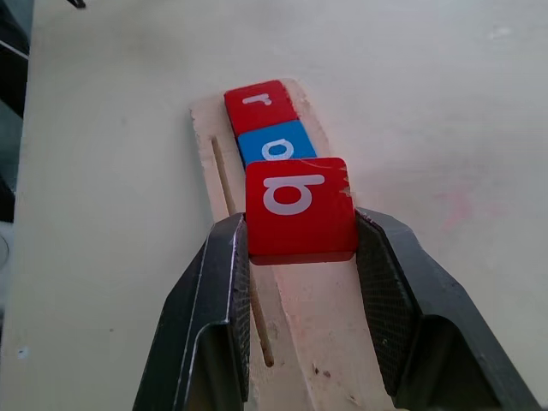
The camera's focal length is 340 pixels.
> Say the depth of the wooden tray near (312, 343).
0.116 m.
> Give me the depth of point (493, 31).
0.203 m.
> Estimate the camera's range to point (398, 390).
0.067 m.
> Tell me if point (271, 391) is beyond 0.081 m from the camera. Yes or no?
Yes.
> Find the distance between point (313, 45) and the camera.
0.206 m.
> Which is farther away in this picture, point (443, 221) or point (342, 391)?
Point (443, 221).
